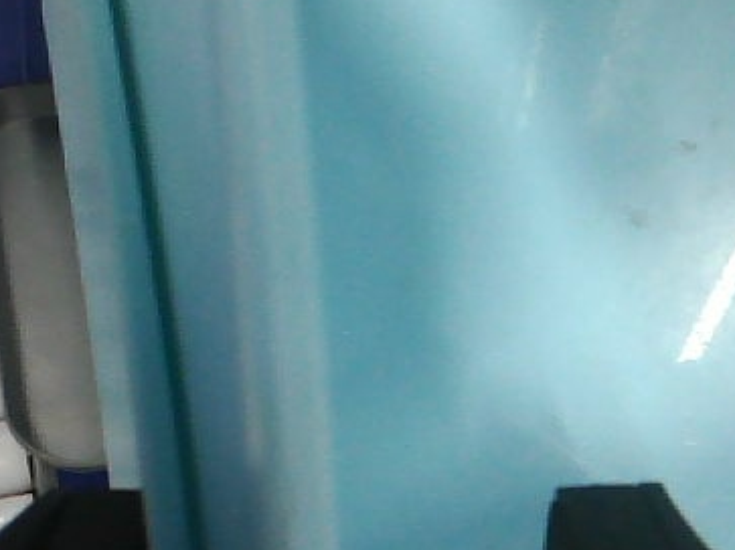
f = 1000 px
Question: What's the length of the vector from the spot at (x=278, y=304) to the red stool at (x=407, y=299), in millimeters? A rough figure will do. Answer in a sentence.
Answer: The camera can't see the red stool from here.

Question: At which pixel can you see the pale light-blue bin, and how far away, in millimeters?
Answer: (x=636, y=118), 189 millimeters

